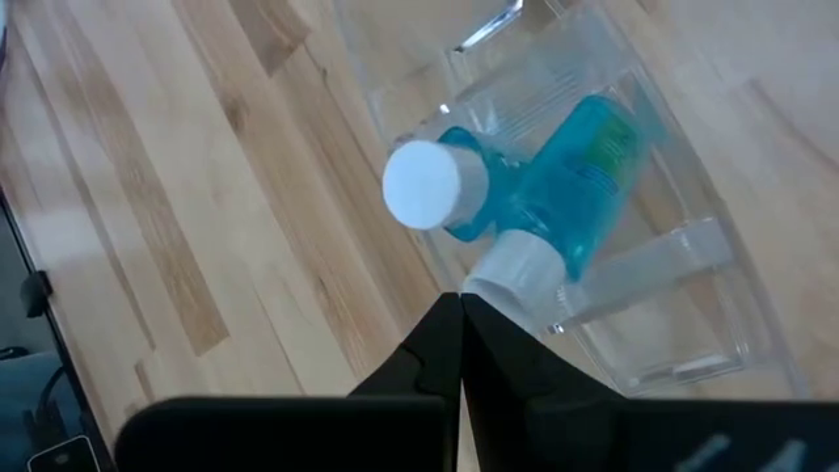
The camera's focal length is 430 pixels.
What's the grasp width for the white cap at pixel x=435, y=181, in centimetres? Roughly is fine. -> My estimate is 3 centimetres.
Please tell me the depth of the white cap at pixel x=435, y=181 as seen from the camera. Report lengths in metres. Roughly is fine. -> About 0.11 metres.
